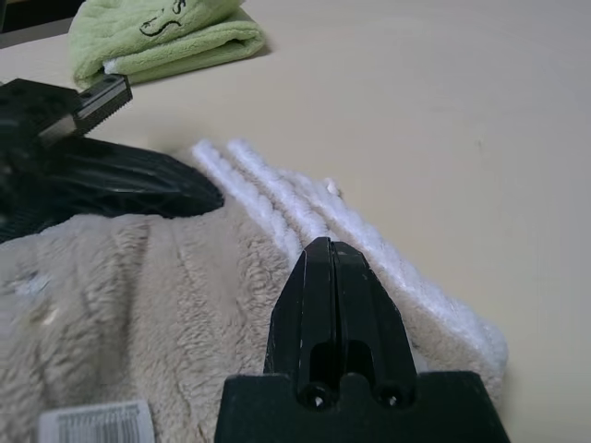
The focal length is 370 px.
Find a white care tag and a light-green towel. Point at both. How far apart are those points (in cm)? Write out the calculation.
White care tag: pixel (124, 422), depth: about 9.8 cm
Light-green towel: pixel (146, 41), depth: about 32.5 cm
Gap across the image: about 23.5 cm
Depth gap = 32.5 - 9.8 = 22.7 cm
Total distance = sqrt(gap across the image^2 + depth gap^2) = sqrt(23.5^2 + 22.7^2) = 32.7 cm
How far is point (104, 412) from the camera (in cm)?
10.0
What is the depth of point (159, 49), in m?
0.330
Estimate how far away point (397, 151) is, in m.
0.219
